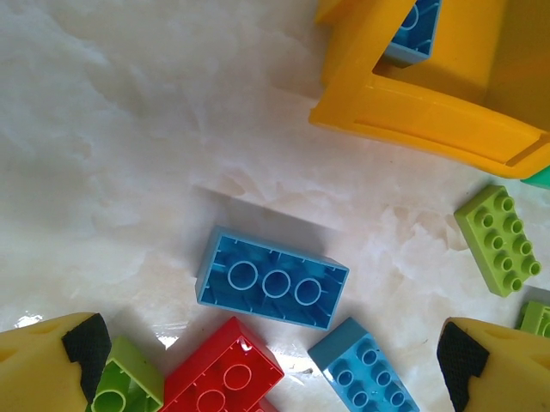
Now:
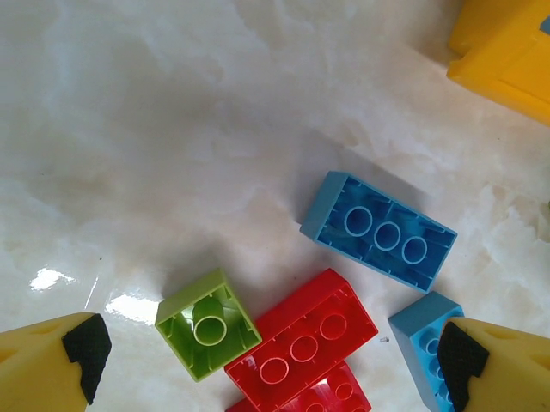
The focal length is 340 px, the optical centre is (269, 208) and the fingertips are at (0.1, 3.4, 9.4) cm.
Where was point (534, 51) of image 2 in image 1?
[377, 94]
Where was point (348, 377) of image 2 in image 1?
out of view
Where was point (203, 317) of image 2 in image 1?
[101, 391]
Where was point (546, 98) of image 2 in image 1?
[408, 131]
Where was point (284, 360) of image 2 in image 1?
out of view
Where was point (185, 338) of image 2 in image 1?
out of view
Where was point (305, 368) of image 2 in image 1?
out of view
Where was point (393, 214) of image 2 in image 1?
[281, 260]
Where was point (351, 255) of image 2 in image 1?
[240, 309]
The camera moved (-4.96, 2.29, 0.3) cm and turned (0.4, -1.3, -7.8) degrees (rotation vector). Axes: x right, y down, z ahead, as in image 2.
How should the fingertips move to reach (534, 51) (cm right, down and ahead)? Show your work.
In image 1: (377, 94)
Lens distortion: small
With the camera's turn undone = (377, 94) rotated by (-0.4, 1.3, 7.8) degrees = (400, 112)
Shift in x = 400 - 534 = -134 px
Pixels from centre = 400 - 269 = 131 px
Depth = (focal length * move right - pixels from centre * move ahead) / shift = (340 * (-4.96) - 131 * 0.3) / (-134) = (-1686.4 - 39.3) / (-134) = -1725.7 / (-134) = 12.9 cm
Right of the camera ~ 10.2 cm
Down from the camera ~ -6.1 cm
Offset = (right, down, depth) - fingertips = (10.2, -6.1, 12.9) - (0.1, 3.4, 9.4) = (10.1, -9.5, 3.5) cm
If I closed now, would that point be between the fingertips? no
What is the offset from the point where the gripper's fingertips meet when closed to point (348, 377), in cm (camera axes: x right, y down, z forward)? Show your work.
In image 1: out of view, so can't triangulate
Estimated depth ~ 15.8 cm
Right of the camera = (x - centre x) * depth / focal length = (348 - 269) * 15.8 / 340 = 3.7 cm
Down from the camera = (y - centre y) * depth / focal length = (377 - 208) * 15.8 / 340 = 7.9 cm
Offset = (right, down, depth) - fingertips = (3.7, 7.9, 15.8) - (0.1, 3.4, 9.4) = (3.6, 4.5, 6.4) cm
If I closed now, would that point be between the fingertips? no
